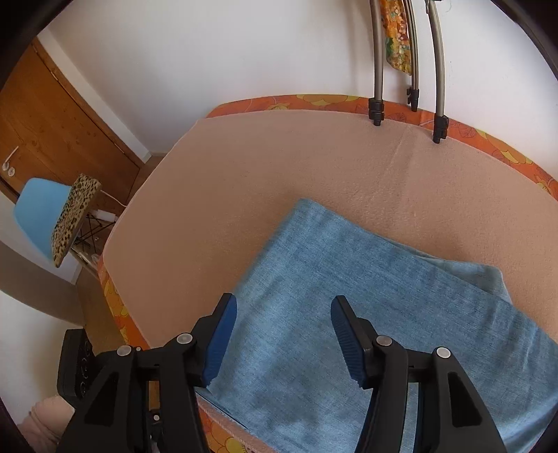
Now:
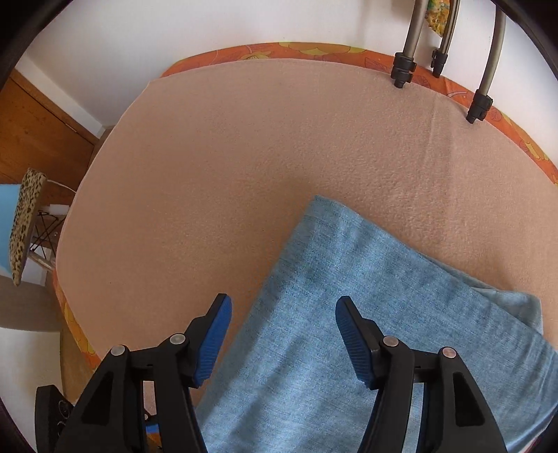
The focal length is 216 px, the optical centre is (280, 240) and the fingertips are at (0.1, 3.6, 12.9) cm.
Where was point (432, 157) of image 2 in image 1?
[391, 171]
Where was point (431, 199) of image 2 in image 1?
[385, 199]
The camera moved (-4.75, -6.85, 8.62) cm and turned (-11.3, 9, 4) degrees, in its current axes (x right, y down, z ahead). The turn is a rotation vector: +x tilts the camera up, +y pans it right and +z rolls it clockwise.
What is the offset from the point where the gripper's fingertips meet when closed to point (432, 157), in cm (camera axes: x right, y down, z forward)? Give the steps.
Same point in image 1: (391, 171)
Lens distortion: too large to triangulate
Depth ≈ 16.0 cm
Right of the camera ≈ 14.8 cm
Down from the camera ≈ -8.1 cm
Offset = (right, down, depth) - fingertips = (14.8, -8.1, 16.0) - (0.1, 3.6, 12.9) = (14.7, -11.7, 3.1) cm
Would the fingertips close on that exact spot? no
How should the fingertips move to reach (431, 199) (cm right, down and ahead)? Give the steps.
Same point in image 1: (385, 199)
Lens distortion: too large to triangulate
Depth ≈ 15.2 cm
Right of the camera ≈ 13.2 cm
Down from the camera ≈ -3.6 cm
Offset = (right, down, depth) - fingertips = (13.2, -3.6, 15.2) - (0.1, 3.6, 12.9) = (13.1, -7.2, 2.3) cm
Would the fingertips close on that exact spot? no
